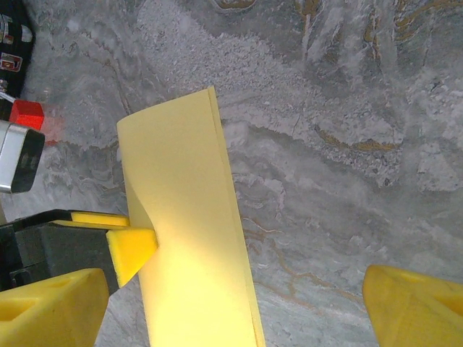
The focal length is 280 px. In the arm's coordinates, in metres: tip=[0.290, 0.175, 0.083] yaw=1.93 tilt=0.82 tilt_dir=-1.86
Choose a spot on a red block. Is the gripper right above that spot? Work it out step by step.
Red block: pixel (26, 113)
Going straight down, the gripper lands at: (321, 242)
Gap right in the picture ≈ -0.394 m
Gap up in the picture ≈ 0.126 m
Picture right, in the arm's axes = (cos(yaw), sin(yaw)) = (cos(1.93), sin(1.93)) = (-0.352, 0.936)
Picture up, in the arm's axes = (-sin(yaw), cos(yaw)) = (-0.936, -0.352)
Move = gap right × picture right + gap up × picture up = -0.394 × (-0.352, 0.936) + 0.126 × (-0.936, -0.352) = (0.021, -0.413) m
Target = tip + move = (0.290, 0.175) + (0.021, -0.413) = (0.311, -0.238) m
Distance to move = √(0.021² + (-0.413)²) = 0.414 m
Lined up (within 0.02 m)? 0.414 ≥ 0.02, so no
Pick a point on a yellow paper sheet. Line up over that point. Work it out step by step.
Yellow paper sheet: pixel (200, 301)
Going straight down, the gripper lands at: (321, 242)
Gap right in the picture ≈ -0.086 m
Gap up in the picture ≈ -0.051 m
Picture right, in the arm's axes = (cos(yaw), sin(yaw)) = (cos(1.93), sin(1.93)) = (-0.352, 0.936)
Picture up, in the arm's axes = (-sin(yaw), cos(yaw)) = (-0.936, -0.352)
Move = gap right × picture right + gap up × picture up = -0.086 × (-0.352, 0.936) + (-0.051) × (-0.936, -0.352) = (0.078, -0.063) m
Target = tip + move = (0.290, 0.175) + (0.078, -0.063) = (0.368, 0.112) m
Distance to move = √(0.078² + (-0.063)²) = 0.100 m
Lined up to begin with (within 0.02 m)? 0.100 ≥ 0.02, so no
